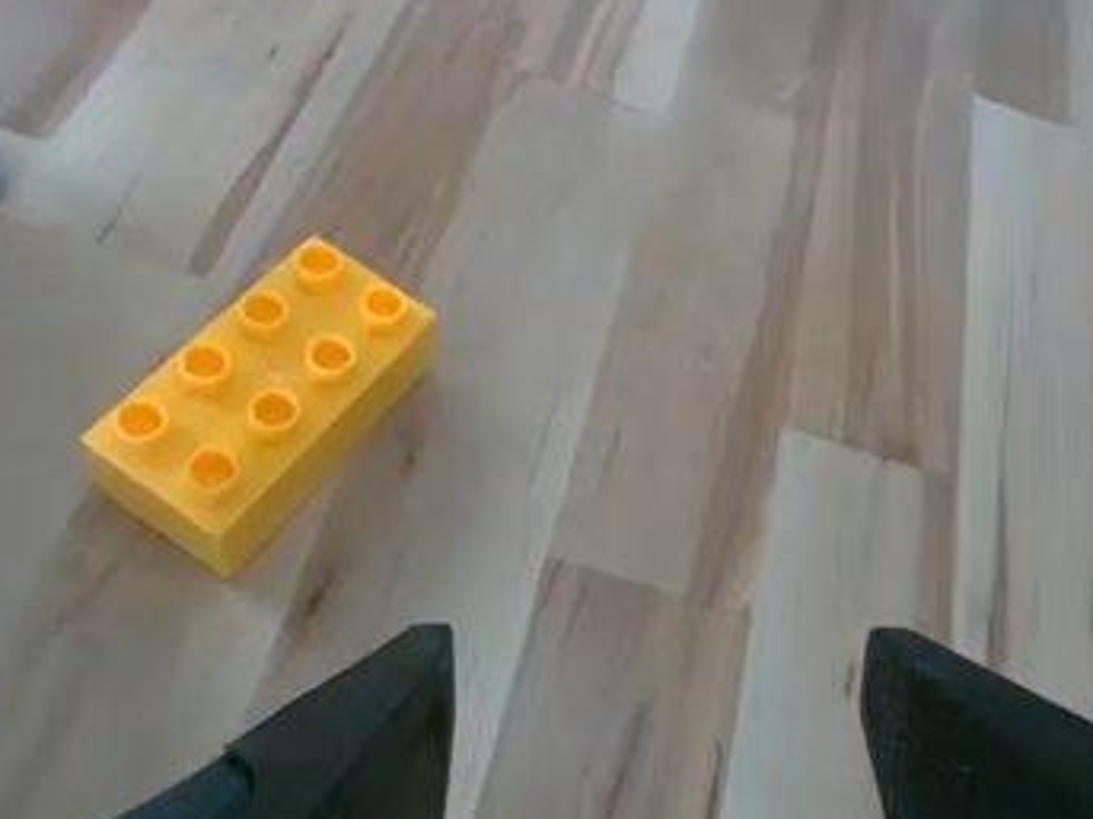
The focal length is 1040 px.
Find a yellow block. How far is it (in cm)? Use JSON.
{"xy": [240, 425], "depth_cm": 18.7}
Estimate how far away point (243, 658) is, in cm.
18.5
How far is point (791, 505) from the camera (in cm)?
22.5
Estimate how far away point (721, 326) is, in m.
0.246
